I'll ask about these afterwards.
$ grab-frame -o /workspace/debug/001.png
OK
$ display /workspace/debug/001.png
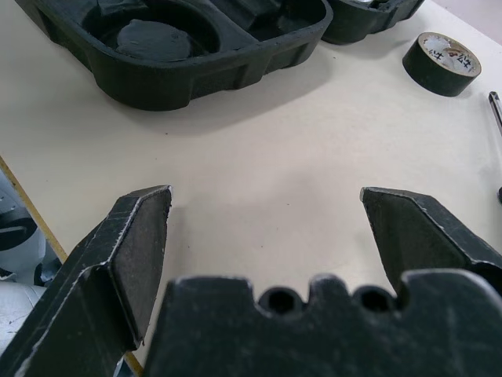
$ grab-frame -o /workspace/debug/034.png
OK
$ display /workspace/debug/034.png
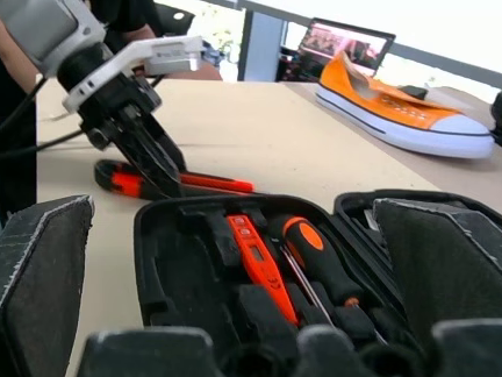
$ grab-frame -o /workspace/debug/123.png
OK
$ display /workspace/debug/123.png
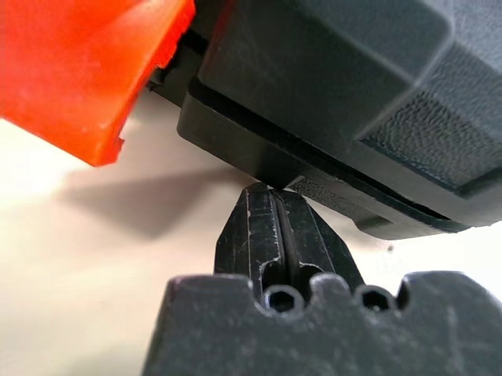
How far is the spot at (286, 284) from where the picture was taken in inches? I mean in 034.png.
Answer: 10.8 inches
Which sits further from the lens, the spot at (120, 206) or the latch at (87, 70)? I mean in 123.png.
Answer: The spot at (120, 206)
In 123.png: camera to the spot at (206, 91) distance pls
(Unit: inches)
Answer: 2.7 inches
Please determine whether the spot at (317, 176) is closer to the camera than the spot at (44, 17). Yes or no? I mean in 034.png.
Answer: No
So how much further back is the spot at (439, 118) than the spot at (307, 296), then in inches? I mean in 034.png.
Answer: 12.4 inches
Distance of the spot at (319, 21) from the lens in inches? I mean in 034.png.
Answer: 48.8 inches
